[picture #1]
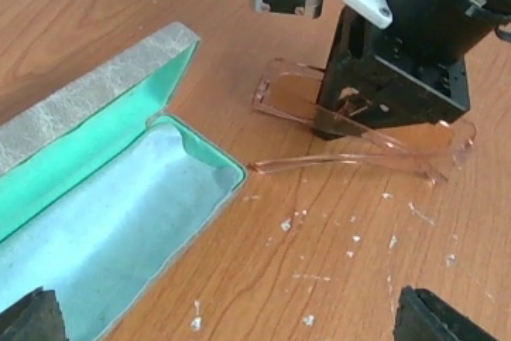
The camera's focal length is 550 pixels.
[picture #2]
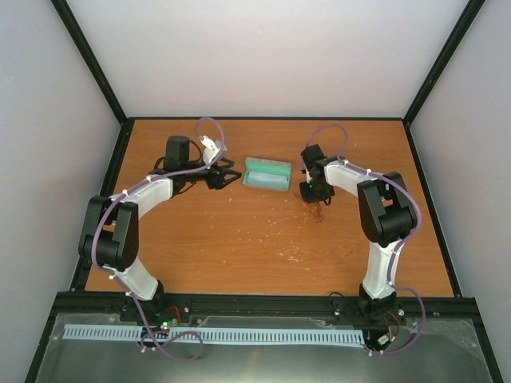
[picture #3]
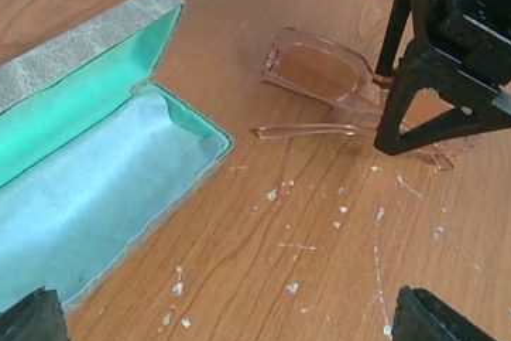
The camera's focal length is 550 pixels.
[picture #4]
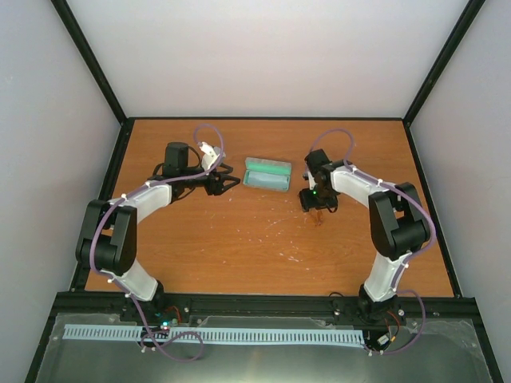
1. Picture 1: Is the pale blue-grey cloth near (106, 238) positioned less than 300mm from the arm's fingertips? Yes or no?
Yes
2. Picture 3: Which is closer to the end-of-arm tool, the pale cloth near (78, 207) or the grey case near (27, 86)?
The grey case
